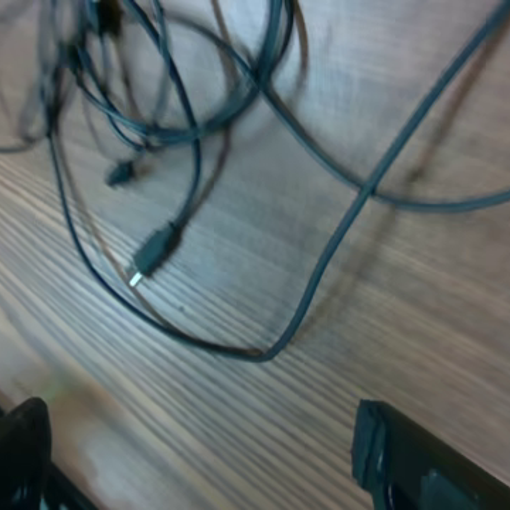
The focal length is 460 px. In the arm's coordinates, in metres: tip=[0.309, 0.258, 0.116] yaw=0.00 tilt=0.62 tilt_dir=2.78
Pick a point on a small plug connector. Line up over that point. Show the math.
Small plug connector: at (162, 242)
Going straight down, the gripper lands at: (373, 281)
Offset right in the image ~ -0.113 m
Offset up in the image ~ 0.004 m
Image right, in the arm's axes = (cos(yaw), sin(yaw)) = (cos(0.00), sin(0.00)) = (1.000, 0.000)
Image up, in the arm's axes = (-sin(yaw), cos(yaw)) = (0.000, 1.000)
Move = offset right * image right + offset up * image up = -0.113 * (1.000, 0.000) + 0.004 * (0.000, 1.000) = (-0.113, 0.004) m
Target = tip + move = (0.309, 0.258) + (-0.113, 0.004) = (0.196, 0.262) m
Length of the move = sqrt((-0.113)**2 + 0.004**2) = 0.113 m
Lined up before moving (within 0.02 m)? 0.113 >= 0.02, so no
